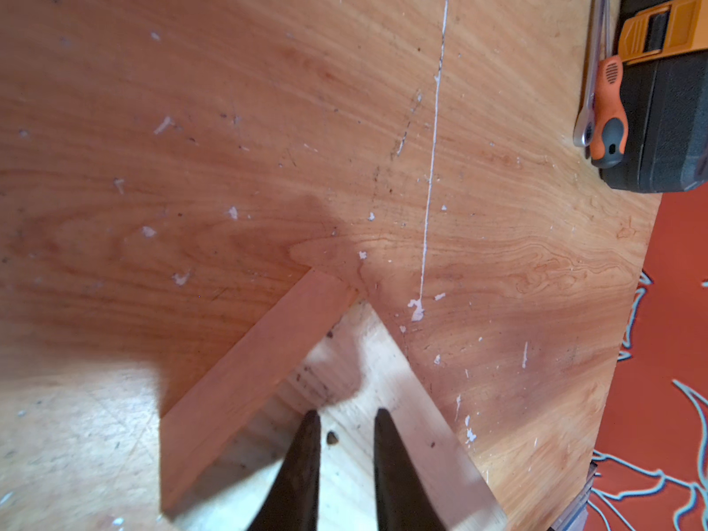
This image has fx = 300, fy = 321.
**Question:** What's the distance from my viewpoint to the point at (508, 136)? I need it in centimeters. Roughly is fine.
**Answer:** approximately 20 cm

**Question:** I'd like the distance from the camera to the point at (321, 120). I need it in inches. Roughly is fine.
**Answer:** approximately 5 in

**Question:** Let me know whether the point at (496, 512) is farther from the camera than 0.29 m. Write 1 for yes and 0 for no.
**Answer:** 0

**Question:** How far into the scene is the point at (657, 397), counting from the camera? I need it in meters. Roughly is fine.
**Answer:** approximately 0.57 m

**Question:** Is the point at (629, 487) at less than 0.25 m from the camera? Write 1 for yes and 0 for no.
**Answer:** 0

